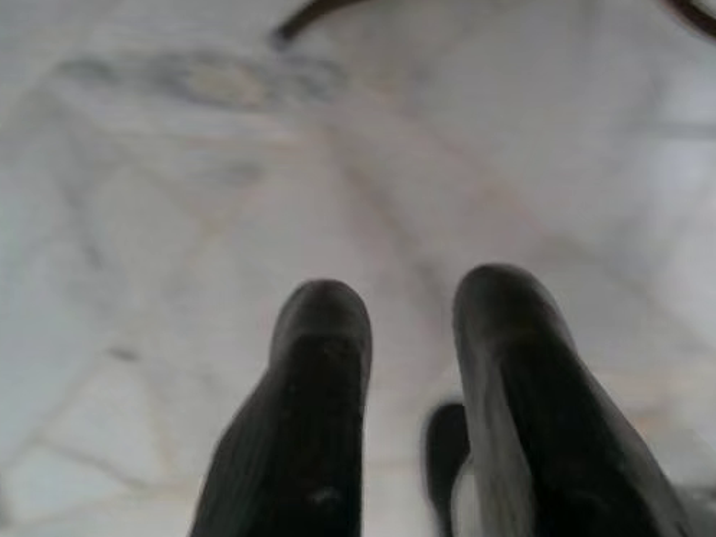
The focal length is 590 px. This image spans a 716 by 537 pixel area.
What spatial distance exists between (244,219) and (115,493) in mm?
327

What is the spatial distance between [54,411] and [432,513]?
17.15 inches

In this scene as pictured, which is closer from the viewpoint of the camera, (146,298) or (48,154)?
(146,298)

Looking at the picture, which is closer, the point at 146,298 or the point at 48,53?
the point at 146,298

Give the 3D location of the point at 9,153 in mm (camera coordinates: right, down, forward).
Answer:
(-462, -153, 785)

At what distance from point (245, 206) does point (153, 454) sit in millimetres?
289

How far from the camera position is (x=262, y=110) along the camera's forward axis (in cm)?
70.3

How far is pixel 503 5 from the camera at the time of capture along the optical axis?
0.734 metres

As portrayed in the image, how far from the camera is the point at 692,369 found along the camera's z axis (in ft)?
1.891

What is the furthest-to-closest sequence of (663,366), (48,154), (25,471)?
(48,154) > (25,471) > (663,366)

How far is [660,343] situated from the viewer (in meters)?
0.583

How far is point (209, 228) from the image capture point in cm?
67.7

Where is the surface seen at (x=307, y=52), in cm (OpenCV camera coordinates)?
(-6.2, -26.4, 71.4)

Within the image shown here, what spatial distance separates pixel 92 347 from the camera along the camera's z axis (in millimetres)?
680

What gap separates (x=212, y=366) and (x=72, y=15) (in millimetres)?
531

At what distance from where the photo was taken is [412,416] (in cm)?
60.9

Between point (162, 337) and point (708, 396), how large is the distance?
57.7cm

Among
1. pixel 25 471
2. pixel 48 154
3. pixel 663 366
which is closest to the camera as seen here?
pixel 663 366

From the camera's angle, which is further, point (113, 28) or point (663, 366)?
point (113, 28)

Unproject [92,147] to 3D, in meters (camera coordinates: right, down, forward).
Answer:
(-0.341, -0.156, 0.761)

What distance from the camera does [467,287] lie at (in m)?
0.103

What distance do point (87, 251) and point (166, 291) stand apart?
128 mm

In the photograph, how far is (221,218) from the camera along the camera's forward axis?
676 mm
